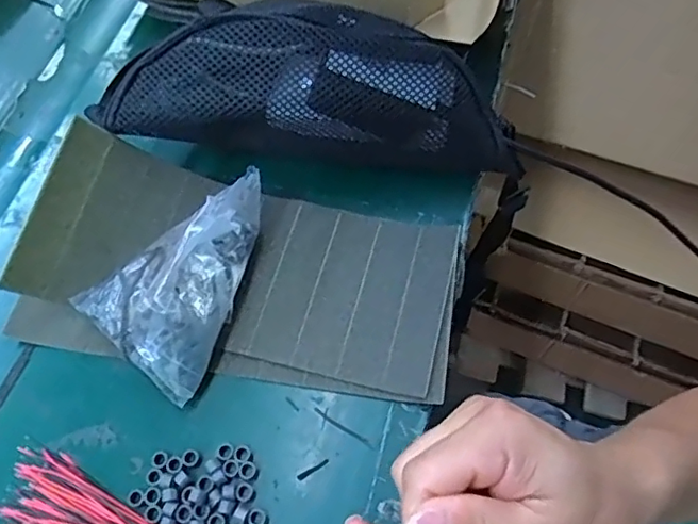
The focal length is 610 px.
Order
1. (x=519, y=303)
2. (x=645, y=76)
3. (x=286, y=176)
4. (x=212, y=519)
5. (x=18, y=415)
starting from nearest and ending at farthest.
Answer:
(x=212, y=519) → (x=18, y=415) → (x=286, y=176) → (x=645, y=76) → (x=519, y=303)

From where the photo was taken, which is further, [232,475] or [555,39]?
[555,39]

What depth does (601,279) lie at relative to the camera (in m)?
0.826

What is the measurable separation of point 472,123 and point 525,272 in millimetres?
507

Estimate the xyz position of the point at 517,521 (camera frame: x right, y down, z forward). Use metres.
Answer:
(0.065, 0.100, 0.235)

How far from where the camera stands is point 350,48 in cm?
39.2

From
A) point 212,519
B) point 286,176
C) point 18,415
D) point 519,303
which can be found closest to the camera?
point 212,519

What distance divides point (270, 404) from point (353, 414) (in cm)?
5.3

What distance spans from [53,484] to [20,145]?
0.924 ft

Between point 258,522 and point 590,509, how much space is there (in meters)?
0.189

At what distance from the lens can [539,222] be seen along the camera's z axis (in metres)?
0.852

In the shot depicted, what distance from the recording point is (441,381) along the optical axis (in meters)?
0.374

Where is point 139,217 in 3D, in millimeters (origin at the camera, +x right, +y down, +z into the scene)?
(-151, -32, 434)

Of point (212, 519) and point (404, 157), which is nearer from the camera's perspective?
point (212, 519)

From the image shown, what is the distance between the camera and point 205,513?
34.5cm

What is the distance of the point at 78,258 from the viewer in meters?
0.411

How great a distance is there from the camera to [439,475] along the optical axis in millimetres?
240

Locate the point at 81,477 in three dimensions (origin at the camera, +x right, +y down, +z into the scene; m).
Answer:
(-0.162, 0.131, 0.362)

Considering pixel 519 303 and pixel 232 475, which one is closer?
pixel 232 475

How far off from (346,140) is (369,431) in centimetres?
19.9

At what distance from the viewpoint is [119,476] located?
0.364m

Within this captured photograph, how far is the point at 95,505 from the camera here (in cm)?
35.0

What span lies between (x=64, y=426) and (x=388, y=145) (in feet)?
0.937
